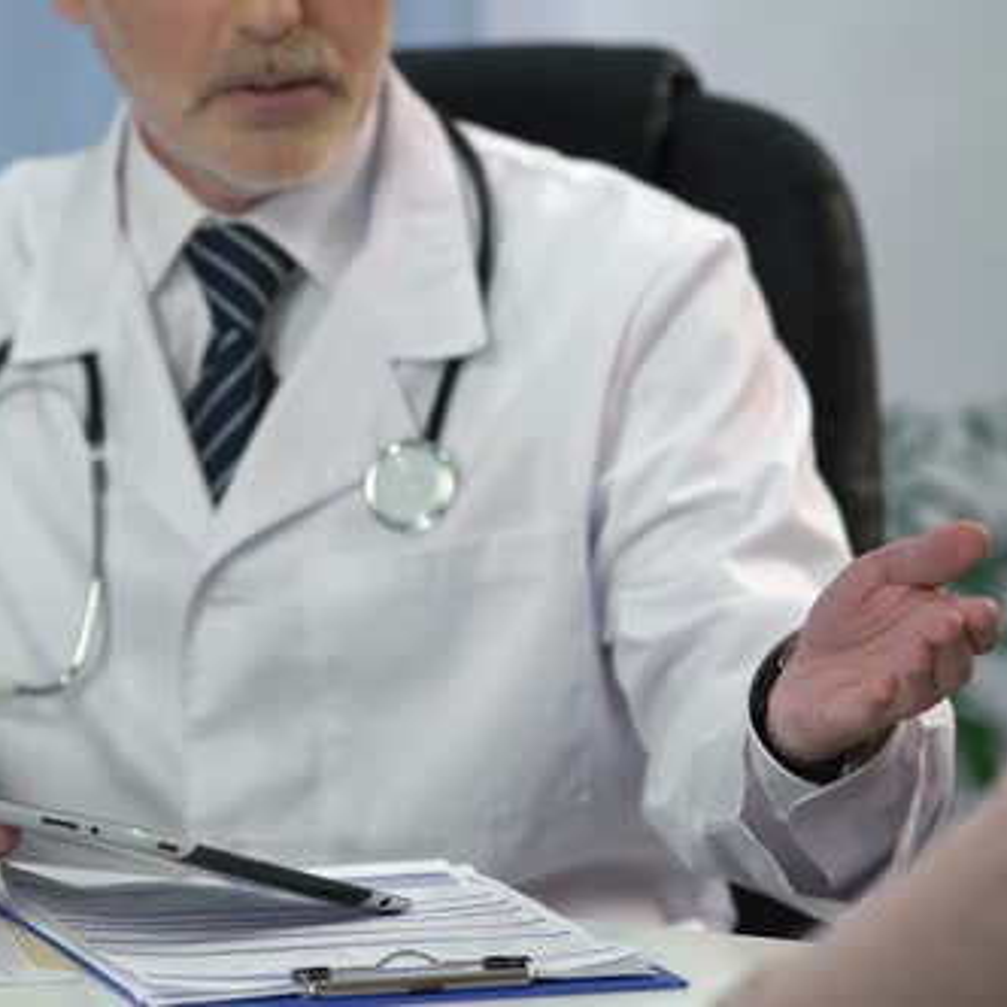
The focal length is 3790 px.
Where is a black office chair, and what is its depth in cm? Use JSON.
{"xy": [726, 186], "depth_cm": 220.7}
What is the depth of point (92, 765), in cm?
211.3
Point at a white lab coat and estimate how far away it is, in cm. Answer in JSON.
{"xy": [292, 580], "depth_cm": 207.7}
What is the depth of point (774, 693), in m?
1.79
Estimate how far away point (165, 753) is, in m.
2.10
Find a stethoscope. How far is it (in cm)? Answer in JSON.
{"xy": [386, 474], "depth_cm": 209.1}
